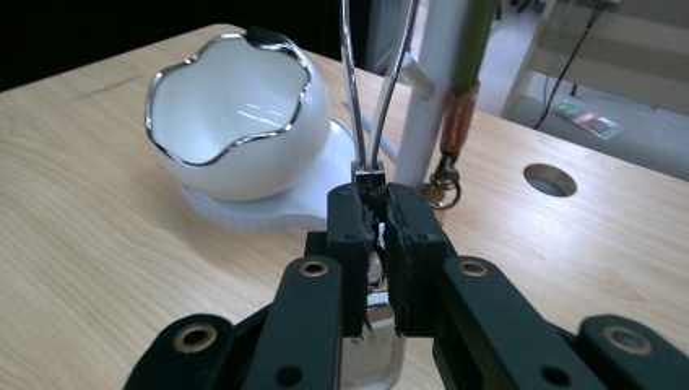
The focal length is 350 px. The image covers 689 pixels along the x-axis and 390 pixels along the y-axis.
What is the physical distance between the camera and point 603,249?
283mm

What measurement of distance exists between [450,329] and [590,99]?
7.403 feet

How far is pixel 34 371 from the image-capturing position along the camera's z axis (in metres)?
0.196

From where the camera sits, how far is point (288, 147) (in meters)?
0.227

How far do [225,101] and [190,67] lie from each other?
3.8cm

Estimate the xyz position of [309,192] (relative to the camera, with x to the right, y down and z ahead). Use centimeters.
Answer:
(-2.8, -0.2, 29.1)

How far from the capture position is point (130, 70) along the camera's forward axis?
45.4 centimetres

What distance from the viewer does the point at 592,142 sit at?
1.568m

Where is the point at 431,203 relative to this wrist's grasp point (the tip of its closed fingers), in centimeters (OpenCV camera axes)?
(4.4, -0.1, 10.0)

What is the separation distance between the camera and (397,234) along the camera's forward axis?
0.087m

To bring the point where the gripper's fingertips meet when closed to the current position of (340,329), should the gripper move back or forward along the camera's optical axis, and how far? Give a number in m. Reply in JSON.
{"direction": "back", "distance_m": 0.052}

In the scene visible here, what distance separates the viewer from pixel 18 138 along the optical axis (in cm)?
34.2

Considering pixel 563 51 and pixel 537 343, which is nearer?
pixel 537 343

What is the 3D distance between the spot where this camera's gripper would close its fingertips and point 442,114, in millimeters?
97

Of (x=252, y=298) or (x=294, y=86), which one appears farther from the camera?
(x=294, y=86)

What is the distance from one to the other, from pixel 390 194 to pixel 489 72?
2186 millimetres

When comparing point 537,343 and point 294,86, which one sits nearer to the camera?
point 537,343

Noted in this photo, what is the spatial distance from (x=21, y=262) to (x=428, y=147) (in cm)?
28.5

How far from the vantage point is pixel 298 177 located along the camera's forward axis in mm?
259

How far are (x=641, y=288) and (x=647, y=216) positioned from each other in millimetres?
90

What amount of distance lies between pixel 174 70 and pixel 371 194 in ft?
0.762

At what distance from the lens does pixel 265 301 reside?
9.18 inches

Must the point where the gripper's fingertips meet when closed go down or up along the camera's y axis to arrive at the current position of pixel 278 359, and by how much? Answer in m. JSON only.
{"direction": "down", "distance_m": 0.017}

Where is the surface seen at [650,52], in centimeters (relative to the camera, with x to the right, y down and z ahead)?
(94.8, -43.8, 108.3)

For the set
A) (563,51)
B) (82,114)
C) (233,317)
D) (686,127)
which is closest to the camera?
(233,317)

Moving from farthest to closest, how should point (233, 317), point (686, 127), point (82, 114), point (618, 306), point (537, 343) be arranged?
1. point (686, 127)
2. point (82, 114)
3. point (618, 306)
4. point (233, 317)
5. point (537, 343)

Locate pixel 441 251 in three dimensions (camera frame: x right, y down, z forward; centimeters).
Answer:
(2.1, 1.2, 7.7)
